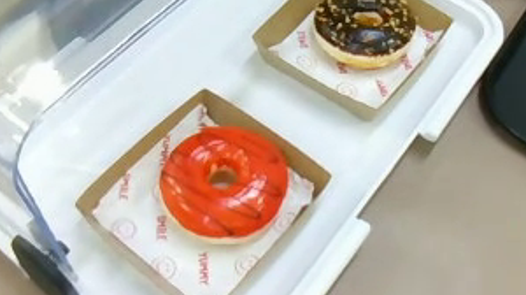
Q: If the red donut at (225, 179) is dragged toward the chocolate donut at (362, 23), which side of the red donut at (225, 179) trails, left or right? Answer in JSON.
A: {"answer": "left"}
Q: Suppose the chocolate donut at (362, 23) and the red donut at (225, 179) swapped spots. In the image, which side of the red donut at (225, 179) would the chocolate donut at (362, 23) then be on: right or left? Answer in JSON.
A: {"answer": "left"}
